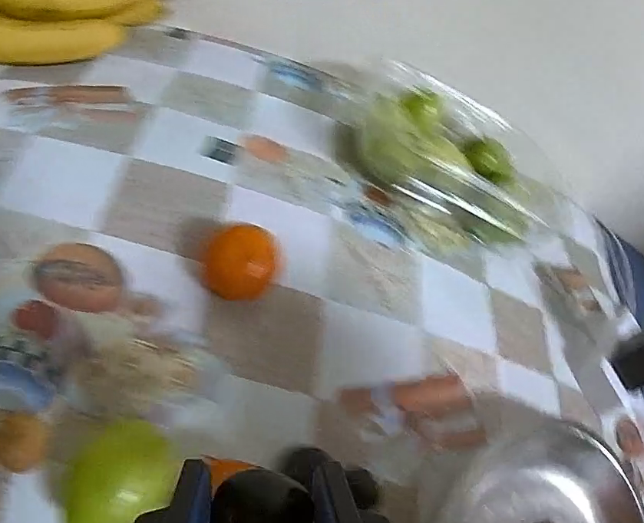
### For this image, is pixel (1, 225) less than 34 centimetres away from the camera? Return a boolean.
true

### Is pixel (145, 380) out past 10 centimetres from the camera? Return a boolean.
true

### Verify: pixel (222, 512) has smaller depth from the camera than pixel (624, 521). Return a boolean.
true

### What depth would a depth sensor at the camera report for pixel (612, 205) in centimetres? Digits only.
52.4

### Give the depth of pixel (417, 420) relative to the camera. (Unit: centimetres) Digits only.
25.3

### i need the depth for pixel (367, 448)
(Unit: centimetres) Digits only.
23.0

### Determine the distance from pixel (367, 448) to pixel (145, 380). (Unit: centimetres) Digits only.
11.8

